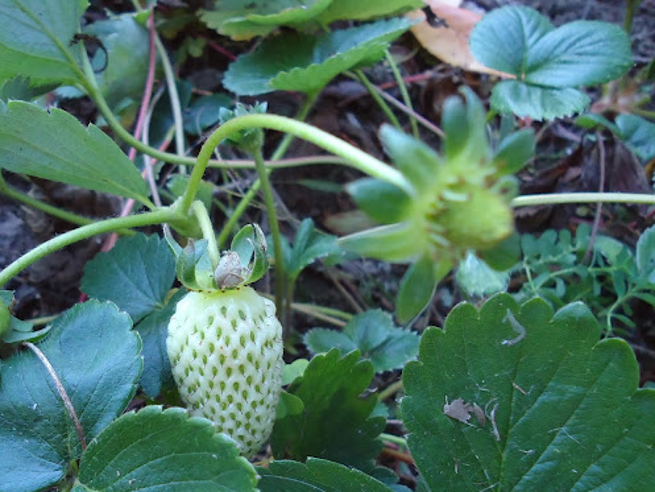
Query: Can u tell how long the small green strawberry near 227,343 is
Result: 1.5 inches
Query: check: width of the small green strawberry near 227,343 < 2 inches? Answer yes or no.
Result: yes
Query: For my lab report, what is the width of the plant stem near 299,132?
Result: 0.1 inches
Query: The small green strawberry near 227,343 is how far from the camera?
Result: 6.5 inches
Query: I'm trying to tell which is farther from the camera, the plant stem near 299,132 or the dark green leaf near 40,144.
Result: the dark green leaf
